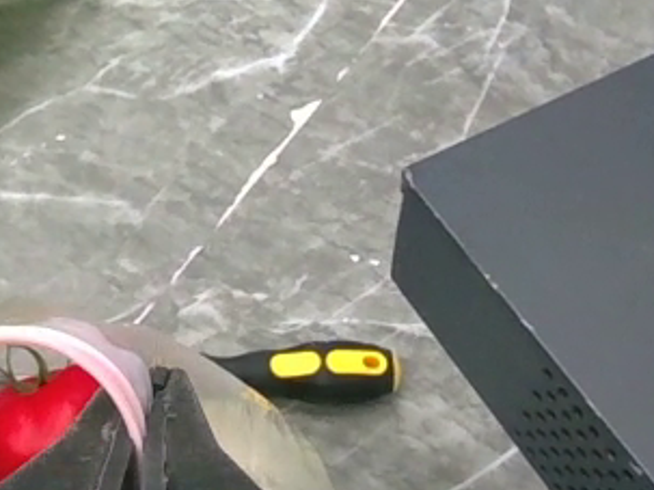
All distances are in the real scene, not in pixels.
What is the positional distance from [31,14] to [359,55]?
0.637 ft

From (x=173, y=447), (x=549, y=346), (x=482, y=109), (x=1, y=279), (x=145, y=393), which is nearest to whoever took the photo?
(x=173, y=447)

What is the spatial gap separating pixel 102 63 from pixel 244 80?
82 millimetres

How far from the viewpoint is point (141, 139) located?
0.512 meters

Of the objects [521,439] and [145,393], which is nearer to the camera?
[145,393]

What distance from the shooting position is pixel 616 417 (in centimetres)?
18.9

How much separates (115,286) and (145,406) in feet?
1.196

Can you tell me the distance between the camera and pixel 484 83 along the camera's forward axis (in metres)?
0.567

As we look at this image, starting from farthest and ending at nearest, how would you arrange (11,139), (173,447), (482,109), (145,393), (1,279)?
(482,109) → (11,139) → (1,279) → (145,393) → (173,447)

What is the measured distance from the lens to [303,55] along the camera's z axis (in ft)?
1.818

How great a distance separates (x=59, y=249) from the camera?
18.74 inches

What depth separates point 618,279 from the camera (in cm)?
20.7

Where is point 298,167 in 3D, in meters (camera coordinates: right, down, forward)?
(-0.017, -0.043, 0.521)

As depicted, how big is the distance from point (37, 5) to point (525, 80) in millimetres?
290

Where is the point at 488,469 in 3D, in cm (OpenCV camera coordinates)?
(7.6, 10.9, 46.9)

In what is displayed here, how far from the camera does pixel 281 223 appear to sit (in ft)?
1.659

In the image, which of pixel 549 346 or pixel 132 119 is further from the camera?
pixel 132 119

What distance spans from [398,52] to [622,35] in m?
0.140

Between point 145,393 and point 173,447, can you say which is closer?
point 173,447

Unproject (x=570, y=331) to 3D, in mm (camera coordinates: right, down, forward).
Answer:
(49, 18, 200)

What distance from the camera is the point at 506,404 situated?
0.738ft

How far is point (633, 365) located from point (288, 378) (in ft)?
0.859

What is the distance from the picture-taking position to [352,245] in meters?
0.507
